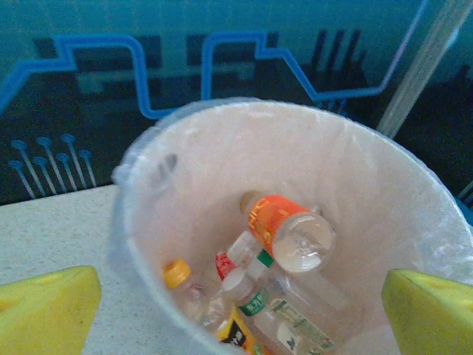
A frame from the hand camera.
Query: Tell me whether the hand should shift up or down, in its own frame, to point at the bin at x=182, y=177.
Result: down
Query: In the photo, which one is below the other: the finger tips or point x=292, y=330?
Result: Point x=292, y=330
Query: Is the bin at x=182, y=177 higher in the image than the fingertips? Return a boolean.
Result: True
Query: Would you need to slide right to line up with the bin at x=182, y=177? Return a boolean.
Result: False
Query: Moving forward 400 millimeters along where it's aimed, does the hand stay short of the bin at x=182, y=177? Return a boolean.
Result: False
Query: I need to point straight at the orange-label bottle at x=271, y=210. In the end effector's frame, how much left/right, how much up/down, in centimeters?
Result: 3 right, 9 down
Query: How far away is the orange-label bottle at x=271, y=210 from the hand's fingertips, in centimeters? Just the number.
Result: 20
